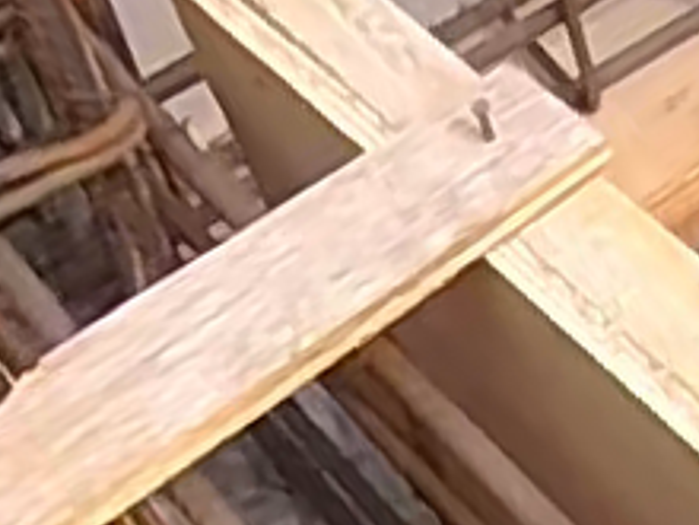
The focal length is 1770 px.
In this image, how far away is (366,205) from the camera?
547mm

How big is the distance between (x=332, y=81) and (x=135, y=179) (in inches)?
4.62

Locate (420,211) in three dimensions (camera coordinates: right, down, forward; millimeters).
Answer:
(22, -16, 544)

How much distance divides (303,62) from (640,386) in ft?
0.59

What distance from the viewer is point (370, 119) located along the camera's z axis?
586mm

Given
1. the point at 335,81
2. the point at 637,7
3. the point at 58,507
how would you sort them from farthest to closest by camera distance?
1. the point at 637,7
2. the point at 335,81
3. the point at 58,507

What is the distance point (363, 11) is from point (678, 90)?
1.276 feet

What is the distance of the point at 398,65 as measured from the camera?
1.988 ft

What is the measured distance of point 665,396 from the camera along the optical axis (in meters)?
0.50

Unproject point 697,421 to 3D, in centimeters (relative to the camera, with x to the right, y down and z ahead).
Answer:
(9.8, 4.5, 49.2)

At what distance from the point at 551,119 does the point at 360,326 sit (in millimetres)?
96

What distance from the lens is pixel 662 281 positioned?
522 mm

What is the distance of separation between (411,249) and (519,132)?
5.6 centimetres

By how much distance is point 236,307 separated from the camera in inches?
20.90

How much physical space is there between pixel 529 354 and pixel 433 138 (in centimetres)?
7.4

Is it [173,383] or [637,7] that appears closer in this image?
[173,383]

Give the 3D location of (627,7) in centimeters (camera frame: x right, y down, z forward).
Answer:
(15.6, -14.3, 99.2)

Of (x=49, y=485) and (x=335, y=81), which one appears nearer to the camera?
(x=49, y=485)

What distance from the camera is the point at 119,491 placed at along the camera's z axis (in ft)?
1.66

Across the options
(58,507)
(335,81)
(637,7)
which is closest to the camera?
(58,507)

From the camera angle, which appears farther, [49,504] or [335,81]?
[335,81]

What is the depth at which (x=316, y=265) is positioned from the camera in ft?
1.75

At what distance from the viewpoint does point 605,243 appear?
536 mm
